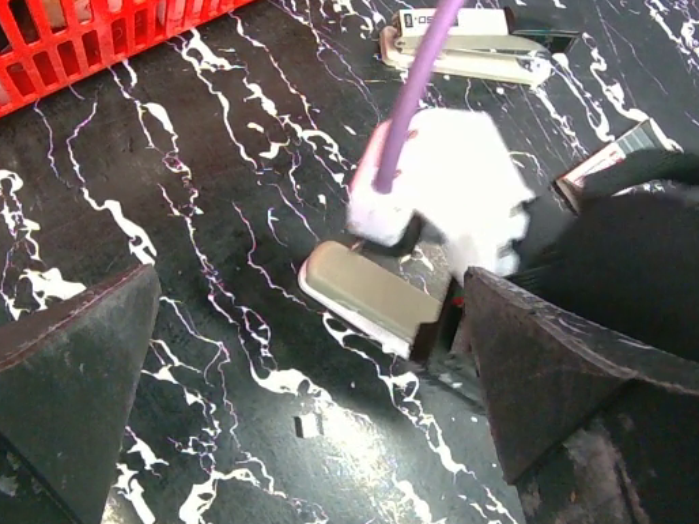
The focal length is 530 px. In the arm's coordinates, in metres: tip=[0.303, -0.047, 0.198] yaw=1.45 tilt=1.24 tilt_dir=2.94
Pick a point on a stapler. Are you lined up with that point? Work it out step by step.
Stapler: pixel (506, 44)
Going straight down, the gripper lands at: (234, 352)
Error right in the image: about 0.187 m
Error up in the image: about 0.231 m
Image right, in the arm's axes = (cos(yaw), sin(yaw)) = (cos(1.45), sin(1.45)) = (0.121, 0.993)
Image up, in the arm's axes = (-sin(yaw), cos(yaw)) = (-0.993, 0.121)
Move = error right * image right + error up * image up = 0.187 * (0.121, 0.993) + 0.231 * (-0.993, 0.121) = (-0.207, 0.214) m
Goal = tip + move = (0.303, -0.047) + (-0.207, 0.214) = (0.096, 0.167) m
Distance to move = sqrt((-0.207)^2 + 0.214^2) = 0.298 m
Lined up (within 0.02 m)? 0.298 >= 0.02, so no
